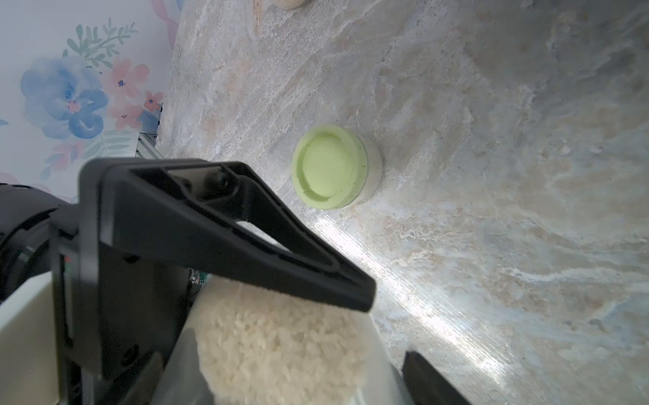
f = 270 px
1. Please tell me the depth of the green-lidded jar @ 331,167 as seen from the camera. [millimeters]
~276 millimeters
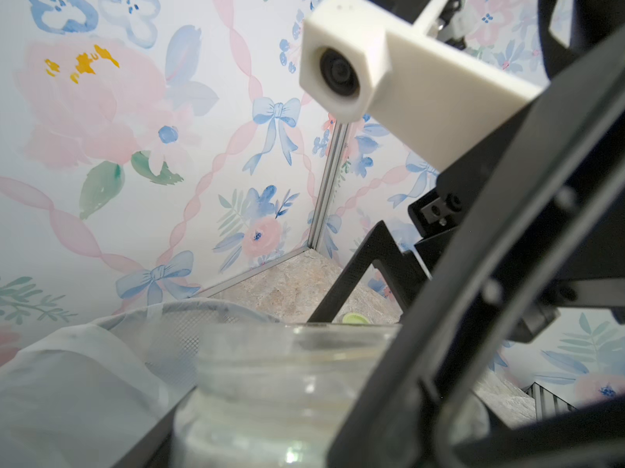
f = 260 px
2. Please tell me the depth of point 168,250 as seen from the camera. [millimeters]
~540 millimeters
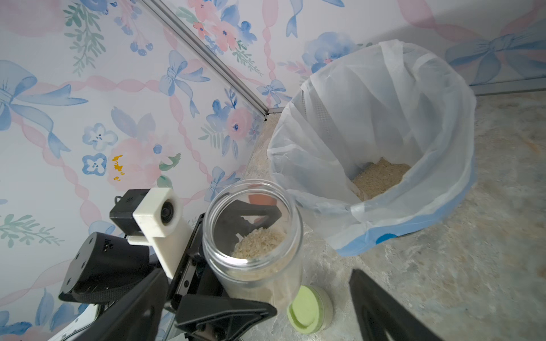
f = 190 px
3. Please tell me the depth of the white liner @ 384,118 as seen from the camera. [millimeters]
~326 millimeters
